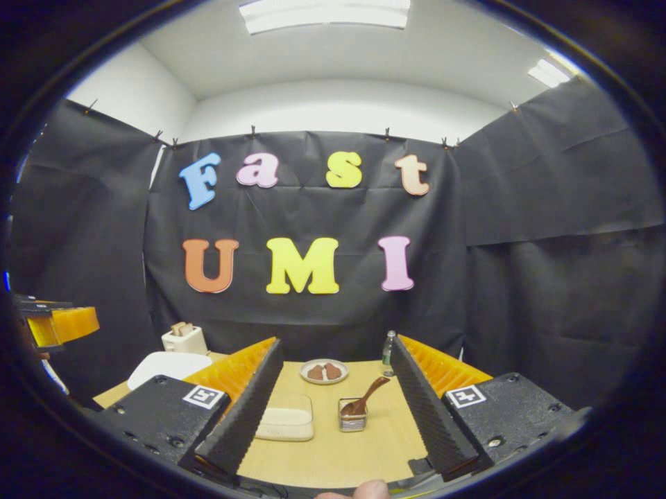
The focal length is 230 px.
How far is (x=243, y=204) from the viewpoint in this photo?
43.89 inches

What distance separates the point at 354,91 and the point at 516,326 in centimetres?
220.7

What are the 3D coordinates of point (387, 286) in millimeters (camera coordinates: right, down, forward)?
(280, 216, 1114)

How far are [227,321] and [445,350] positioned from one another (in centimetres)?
122.2

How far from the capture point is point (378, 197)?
122.9 cm

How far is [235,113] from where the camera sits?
1.270 m

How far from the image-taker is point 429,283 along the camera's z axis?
1.136 m

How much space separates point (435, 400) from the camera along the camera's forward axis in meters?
0.064

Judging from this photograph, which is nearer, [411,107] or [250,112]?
[250,112]

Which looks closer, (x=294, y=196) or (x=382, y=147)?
(x=294, y=196)

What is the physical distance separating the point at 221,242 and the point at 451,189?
1400 mm

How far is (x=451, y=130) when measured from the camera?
1404 mm

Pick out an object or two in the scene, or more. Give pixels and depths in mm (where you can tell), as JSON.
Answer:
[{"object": "chopstick holder", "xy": [352, 423]}, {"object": "round plate", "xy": [325, 371], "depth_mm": 813}, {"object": "slim bottle", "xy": [387, 353]}]

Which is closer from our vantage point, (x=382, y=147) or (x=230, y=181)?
(x=230, y=181)

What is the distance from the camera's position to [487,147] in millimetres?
959

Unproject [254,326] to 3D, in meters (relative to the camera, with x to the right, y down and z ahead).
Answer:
(-0.397, 0.436, 1.017)

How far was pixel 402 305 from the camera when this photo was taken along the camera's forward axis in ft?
3.635

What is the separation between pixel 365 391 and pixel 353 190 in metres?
1.126
